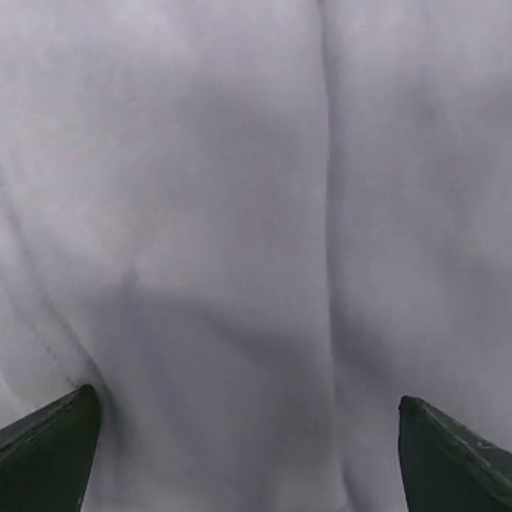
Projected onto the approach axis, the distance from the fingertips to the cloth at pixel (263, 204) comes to 39 mm.
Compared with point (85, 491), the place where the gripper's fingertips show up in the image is higher.
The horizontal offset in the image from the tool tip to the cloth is 4 mm to the right.
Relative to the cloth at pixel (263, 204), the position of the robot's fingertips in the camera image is lower.
